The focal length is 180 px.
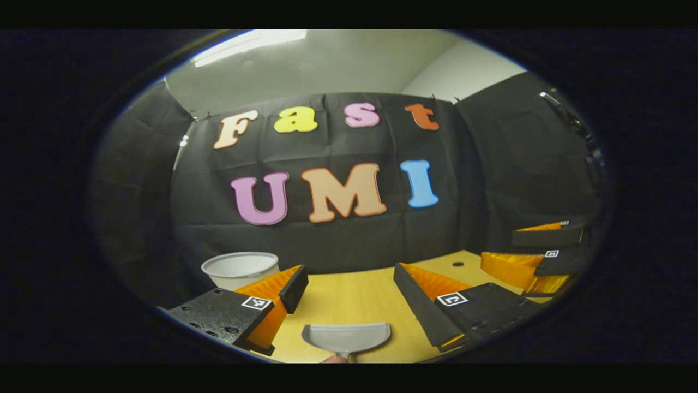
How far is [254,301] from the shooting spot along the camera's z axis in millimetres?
64

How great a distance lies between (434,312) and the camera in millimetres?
59

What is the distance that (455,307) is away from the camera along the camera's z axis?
0.05 metres

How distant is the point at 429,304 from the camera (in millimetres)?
66

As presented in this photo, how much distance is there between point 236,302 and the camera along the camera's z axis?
0.06 meters

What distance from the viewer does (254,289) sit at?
0.08 metres

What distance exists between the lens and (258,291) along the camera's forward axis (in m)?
0.08

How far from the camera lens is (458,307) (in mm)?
53
